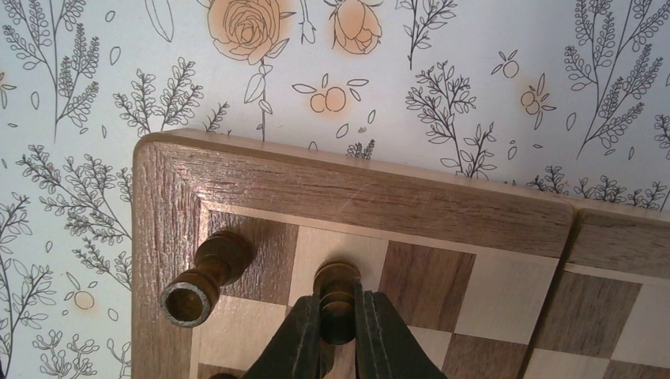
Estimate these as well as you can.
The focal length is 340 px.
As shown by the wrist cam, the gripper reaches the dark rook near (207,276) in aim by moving up.
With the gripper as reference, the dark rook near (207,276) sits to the left.
